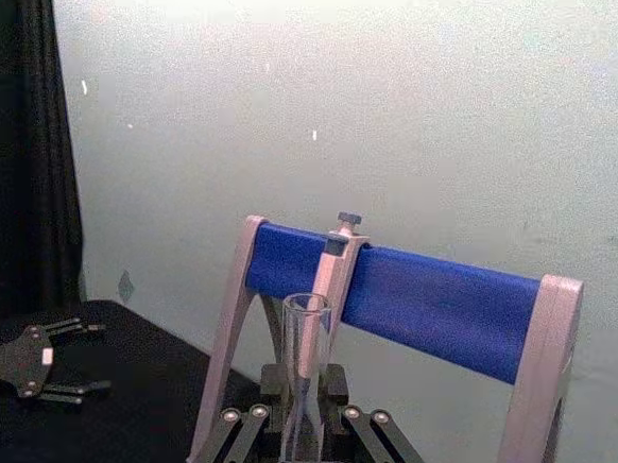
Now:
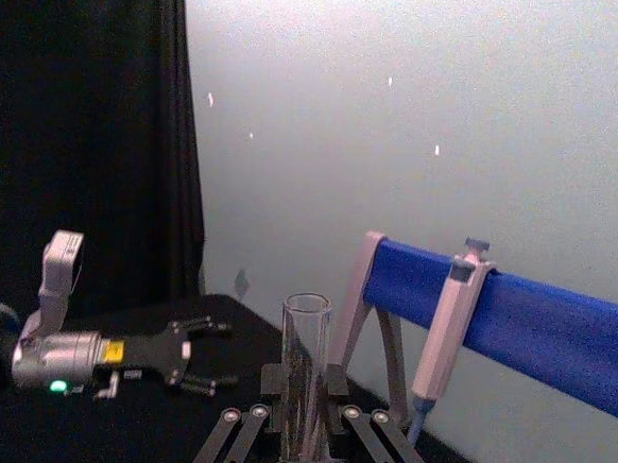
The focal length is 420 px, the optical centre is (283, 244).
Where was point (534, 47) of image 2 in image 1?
[396, 34]
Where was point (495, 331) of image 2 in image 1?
[370, 304]
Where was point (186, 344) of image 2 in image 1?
[47, 351]
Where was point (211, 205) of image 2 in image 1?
[89, 203]
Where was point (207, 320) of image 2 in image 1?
[75, 321]
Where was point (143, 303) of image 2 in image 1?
[10, 316]
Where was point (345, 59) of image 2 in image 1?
[224, 45]
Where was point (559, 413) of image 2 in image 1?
[432, 382]
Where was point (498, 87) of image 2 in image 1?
[367, 73]
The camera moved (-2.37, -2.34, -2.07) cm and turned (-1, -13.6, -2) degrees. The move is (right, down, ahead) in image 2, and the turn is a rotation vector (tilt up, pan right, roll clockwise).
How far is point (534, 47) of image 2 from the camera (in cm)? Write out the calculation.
Match in image 1: (396, 34)
Lens distortion: small
Corrected for the turn = (396, 34) rotated by (1, 13.6, 2) degrees = (523, 9)
Parallax in y = 9 − 47 = -38 px
Pixels from centre = 9 − 244 = -235 px
Depth = (focal length × move down − pixels from centre × move ahead) ÷ parallax = (420 × (-2.34) − (-235) × (-2.07)) ÷ (-38) = (-982.8 − 486.45) ÷ (-38) = -1469.25 ÷ (-38) = 38.7 cm
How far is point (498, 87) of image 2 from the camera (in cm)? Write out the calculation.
Match in image 1: (367, 73)
Lens distortion: small
Corrected for the turn = (367, 73) rotated by (1, 13.6, 2) degrees = (486, 55)
Parallax in y = 55 − 87 = -32 px
Pixels from centre = 55 − 244 = -189 px
Depth = (focal length × move down − pixels from centre × move ahead) ÷ parallax = (420 × (-2.34) − (-189) × (-2.07)) ÷ (-32) = (-982.8 − 391.23) ÷ (-32) = -1374.03 ÷ (-32) = 42.9 cm
